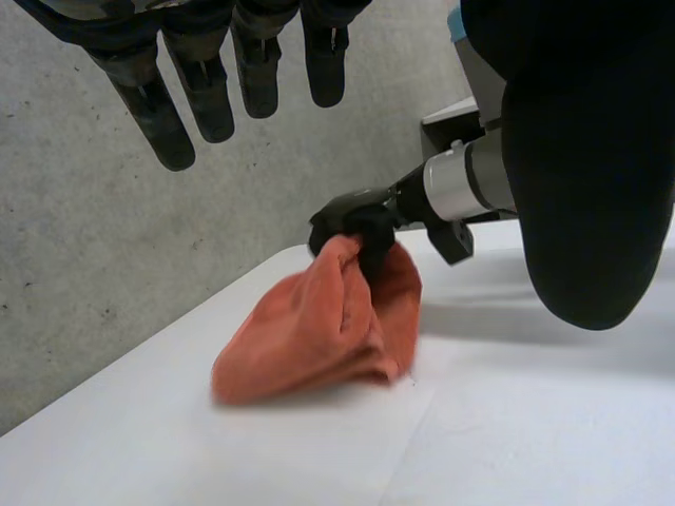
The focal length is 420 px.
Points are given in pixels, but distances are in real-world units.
Straight-line distance, the spot at pixel (654, 367) to the spot at pixel (439, 228): 20.8 centimeters.
The spot at pixel (107, 266) and the spot at pixel (417, 361) sit about 53.0 centimeters from each other.
The estimated distance from the spot at pixel (299, 82) to the spot at pixel (357, 109) is 28.0 centimeters.
The image puts the spot at pixel (299, 82) at a depth of 109.5 centimeters.
From the viewpoint of this photo, the spot at pixel (439, 228) is 41.4 centimeters away.
From the lens, the spot at pixel (378, 127) is about 142.2 centimeters away.
